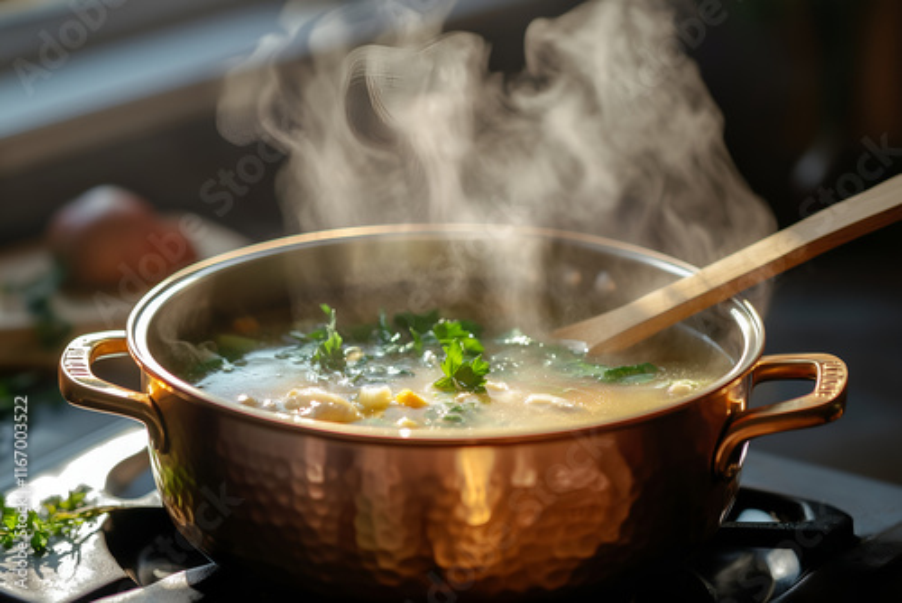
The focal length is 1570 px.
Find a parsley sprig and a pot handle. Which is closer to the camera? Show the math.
Parsley sprig: at (329, 343), depth ~ 61.4 cm
Pot handle: at (787, 410), depth ~ 51.4 cm
Compare the depths: 51.4 < 61.4
Closer: pot handle
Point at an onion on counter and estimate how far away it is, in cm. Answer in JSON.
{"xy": [116, 241], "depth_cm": 89.8}
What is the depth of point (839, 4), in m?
1.084
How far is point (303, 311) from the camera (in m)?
0.666
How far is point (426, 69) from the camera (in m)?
0.836
